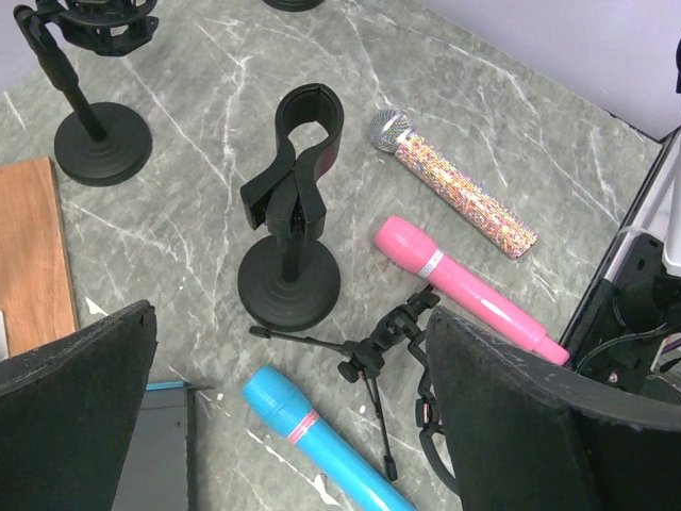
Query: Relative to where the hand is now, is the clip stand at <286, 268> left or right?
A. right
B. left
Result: B
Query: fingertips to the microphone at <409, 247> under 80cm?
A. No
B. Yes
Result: B
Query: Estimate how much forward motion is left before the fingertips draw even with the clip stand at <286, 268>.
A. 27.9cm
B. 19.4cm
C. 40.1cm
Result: B
